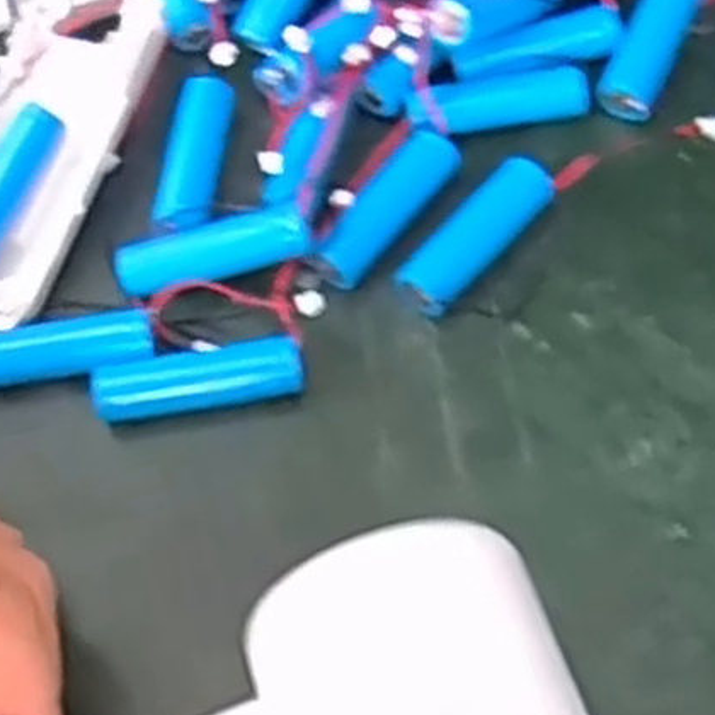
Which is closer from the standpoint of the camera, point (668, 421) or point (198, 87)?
point (668, 421)

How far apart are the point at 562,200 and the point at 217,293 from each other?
99 mm

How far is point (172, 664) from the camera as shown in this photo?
0.963 feet

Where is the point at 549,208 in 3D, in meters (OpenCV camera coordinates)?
(0.053, -0.041, 0.348)

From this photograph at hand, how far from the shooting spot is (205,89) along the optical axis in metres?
0.356

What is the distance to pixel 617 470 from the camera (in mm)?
314

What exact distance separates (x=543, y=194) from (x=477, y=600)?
129 mm

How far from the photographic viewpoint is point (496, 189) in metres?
0.340

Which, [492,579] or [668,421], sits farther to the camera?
[668,421]

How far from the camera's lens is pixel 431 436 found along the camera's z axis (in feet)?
1.051

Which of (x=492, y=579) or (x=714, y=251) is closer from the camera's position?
(x=492, y=579)

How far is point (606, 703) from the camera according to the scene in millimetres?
289

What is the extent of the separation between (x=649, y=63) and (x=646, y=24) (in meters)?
0.014

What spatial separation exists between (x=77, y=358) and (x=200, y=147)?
0.075 meters

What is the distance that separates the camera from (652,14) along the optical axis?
0.370 m

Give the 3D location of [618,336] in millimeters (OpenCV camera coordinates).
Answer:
(68, -6, 328)

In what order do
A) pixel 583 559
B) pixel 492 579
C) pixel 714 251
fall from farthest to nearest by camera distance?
pixel 714 251, pixel 583 559, pixel 492 579

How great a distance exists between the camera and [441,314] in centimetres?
33.3

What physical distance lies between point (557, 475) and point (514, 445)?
1.3 cm

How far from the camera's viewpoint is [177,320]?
335mm

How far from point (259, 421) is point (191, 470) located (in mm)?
21

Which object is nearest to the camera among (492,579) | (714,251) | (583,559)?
(492,579)

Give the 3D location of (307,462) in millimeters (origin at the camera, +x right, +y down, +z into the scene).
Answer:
(-12, 25, 319)
